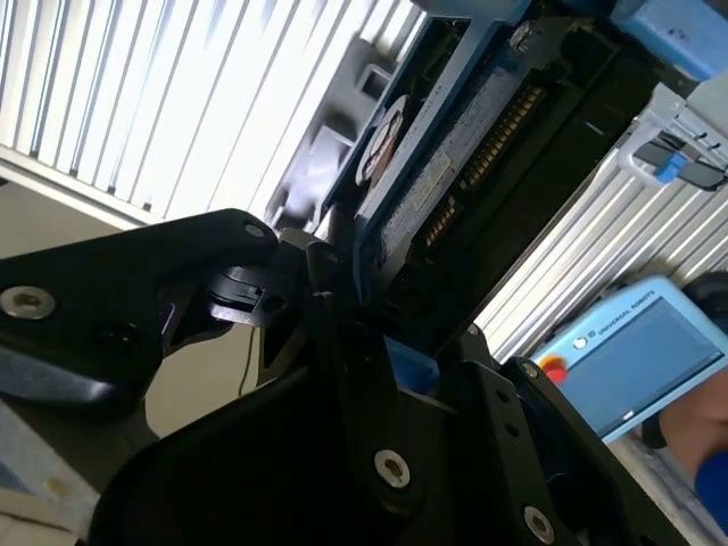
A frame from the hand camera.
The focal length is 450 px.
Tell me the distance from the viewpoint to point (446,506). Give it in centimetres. Close to 7.1 cm.
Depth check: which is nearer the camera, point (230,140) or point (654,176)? The nearer one is point (654,176).
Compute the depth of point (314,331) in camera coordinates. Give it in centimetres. Close to 9.1 cm.
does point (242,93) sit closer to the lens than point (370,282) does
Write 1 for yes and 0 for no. 0
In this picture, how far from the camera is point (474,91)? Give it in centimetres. Approximately 10.6 cm.
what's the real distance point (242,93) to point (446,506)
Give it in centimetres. I'd say 45.3 cm.
